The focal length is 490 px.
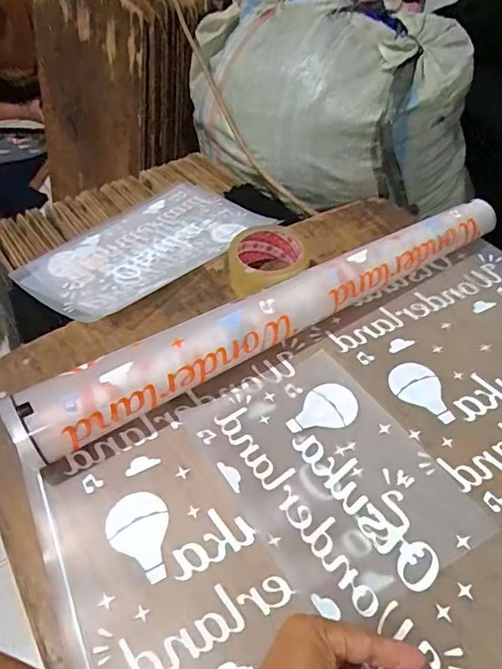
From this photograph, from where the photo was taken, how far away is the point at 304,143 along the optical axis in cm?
70.1

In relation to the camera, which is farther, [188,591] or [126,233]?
[126,233]

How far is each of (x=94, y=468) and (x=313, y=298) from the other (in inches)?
10.78

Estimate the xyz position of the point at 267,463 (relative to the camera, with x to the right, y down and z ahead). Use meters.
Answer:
(0.015, 0.110, 0.423)

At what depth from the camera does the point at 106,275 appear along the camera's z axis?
64.2cm

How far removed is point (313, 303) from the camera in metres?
0.529

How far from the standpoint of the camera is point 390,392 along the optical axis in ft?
1.603

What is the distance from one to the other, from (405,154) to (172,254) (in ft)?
1.177

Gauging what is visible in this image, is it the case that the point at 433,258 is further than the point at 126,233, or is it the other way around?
the point at 126,233

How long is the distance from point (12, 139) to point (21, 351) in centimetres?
226.3

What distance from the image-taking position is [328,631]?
29.5 centimetres

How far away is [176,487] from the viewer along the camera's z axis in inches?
16.82

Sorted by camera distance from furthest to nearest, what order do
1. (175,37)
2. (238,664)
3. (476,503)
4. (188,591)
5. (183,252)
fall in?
(175,37) > (183,252) > (476,503) > (188,591) > (238,664)

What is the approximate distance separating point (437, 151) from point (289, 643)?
695 millimetres

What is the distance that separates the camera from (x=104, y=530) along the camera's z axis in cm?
40.3

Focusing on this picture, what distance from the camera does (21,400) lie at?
419 mm

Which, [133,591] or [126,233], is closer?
[133,591]

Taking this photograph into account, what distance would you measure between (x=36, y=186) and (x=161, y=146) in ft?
4.614

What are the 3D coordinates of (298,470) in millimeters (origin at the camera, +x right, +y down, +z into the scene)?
(41, 117, 425)

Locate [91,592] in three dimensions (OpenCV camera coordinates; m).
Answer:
(-0.120, 0.193, 0.372)

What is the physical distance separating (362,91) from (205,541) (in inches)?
23.30

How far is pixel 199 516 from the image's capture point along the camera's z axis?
1.345 ft

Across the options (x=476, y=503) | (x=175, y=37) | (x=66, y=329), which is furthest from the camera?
(x=175, y=37)
